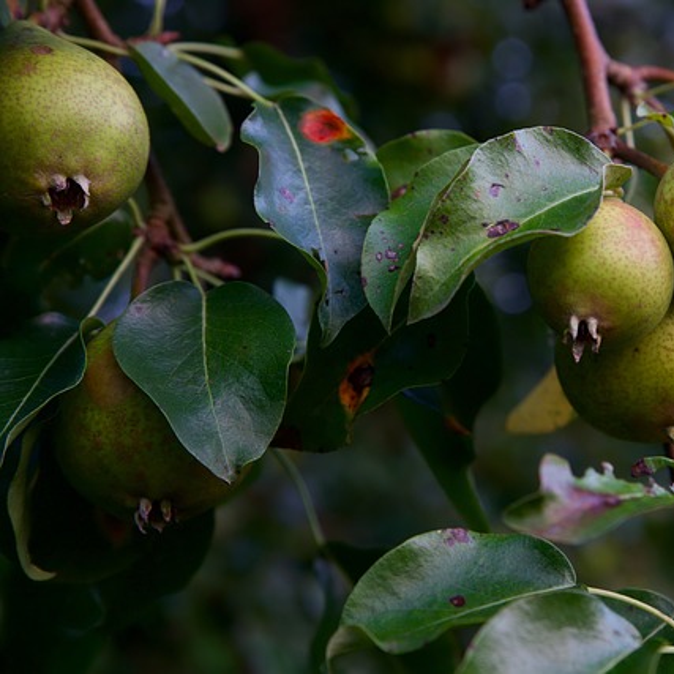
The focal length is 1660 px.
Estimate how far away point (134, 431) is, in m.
0.492
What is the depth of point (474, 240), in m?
0.467
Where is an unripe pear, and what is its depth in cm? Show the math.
Pixel: (128, 449)
Edge pixels: (78, 385), (185, 518)
Span in pixels = √((185 - 78)² + (518 - 385)²) = 171 px
Actual span ≈ 5.1 cm
Depth = focal length · actual span / span in pixels = 1660 · 5.1 / 171 = 49.5 cm
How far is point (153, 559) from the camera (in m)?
0.567
